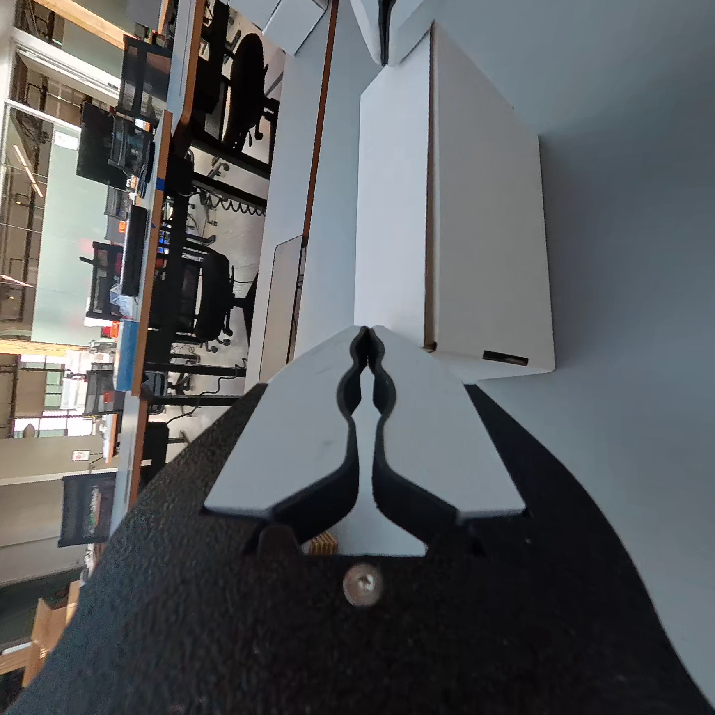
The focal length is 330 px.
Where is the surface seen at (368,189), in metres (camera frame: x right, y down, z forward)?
(0.006, -0.085, 0.167)

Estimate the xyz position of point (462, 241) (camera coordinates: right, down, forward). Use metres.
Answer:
(0.046, -0.050, 0.143)

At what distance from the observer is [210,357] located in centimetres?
359.1

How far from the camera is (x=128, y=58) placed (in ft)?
6.308

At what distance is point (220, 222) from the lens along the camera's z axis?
12.174ft

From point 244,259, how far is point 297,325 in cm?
279.5

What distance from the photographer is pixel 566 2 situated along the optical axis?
0.670 feet

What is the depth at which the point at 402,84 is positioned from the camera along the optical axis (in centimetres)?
15.6

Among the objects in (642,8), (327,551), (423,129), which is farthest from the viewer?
(327,551)

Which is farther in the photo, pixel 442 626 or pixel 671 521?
pixel 671 521

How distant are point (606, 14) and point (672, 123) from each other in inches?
3.45

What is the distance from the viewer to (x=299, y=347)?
1.455 ft

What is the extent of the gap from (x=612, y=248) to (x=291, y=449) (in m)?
0.195

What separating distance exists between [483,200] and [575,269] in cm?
7.4

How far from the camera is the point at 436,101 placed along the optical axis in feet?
0.465

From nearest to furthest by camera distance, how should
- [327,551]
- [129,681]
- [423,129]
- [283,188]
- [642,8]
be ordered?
[129,681] < [423,129] < [642,8] < [327,551] < [283,188]

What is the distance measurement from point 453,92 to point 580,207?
98mm

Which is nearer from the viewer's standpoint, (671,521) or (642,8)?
(671,521)

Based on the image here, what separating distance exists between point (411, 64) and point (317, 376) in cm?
15.6

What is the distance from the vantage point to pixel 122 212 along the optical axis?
440.0 centimetres

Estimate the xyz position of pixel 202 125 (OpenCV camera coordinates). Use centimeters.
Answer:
(-80.5, -120.3, 173.9)

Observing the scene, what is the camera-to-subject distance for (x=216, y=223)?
383.5 centimetres
